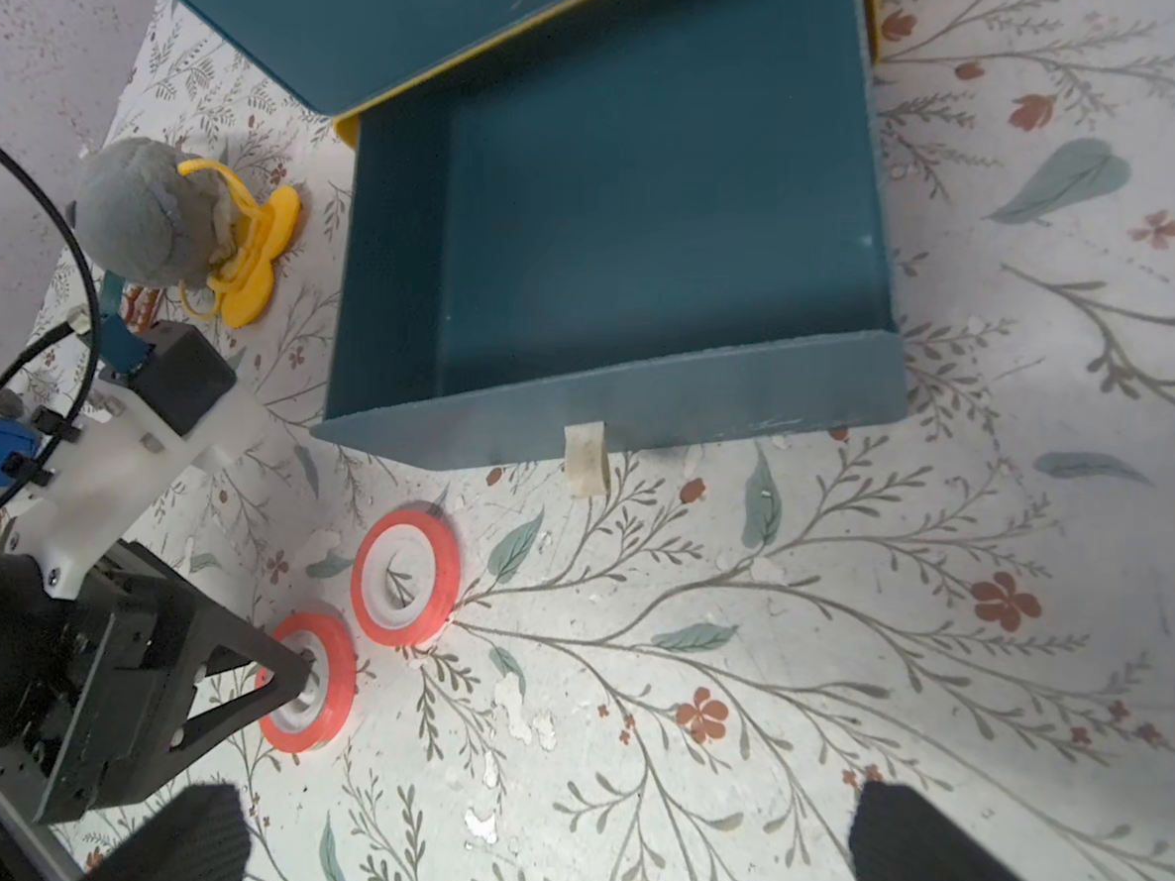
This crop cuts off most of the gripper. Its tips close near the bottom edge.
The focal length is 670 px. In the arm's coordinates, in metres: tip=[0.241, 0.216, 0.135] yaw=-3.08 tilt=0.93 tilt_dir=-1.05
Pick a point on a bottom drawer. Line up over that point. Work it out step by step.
Bottom drawer: at (617, 226)
Spot straight below the gripper: (766, 763)
Offset right in the image ≈ -0.037 m
Offset up in the image ≈ 0.184 m
Image right, in the arm's axes = (cos(yaw), sin(yaw)) = (cos(-3.08), sin(-3.08)) = (-0.998, -0.062)
Image up, in the arm's axes = (-sin(yaw), cos(yaw)) = (0.062, -0.998)
Move = offset right × image right + offset up × image up = -0.037 × (-0.998, -0.062) + 0.184 × (0.062, -0.998) = (0.048, -0.181) m
Target = tip + move = (0.241, 0.216) + (0.048, -0.181) = (0.289, 0.035) m
Distance to move = √(0.048² + (-0.181)²) = 0.187 m
Lined up before the move (within 0.02 m)? 0.187 ≥ 0.02, so no
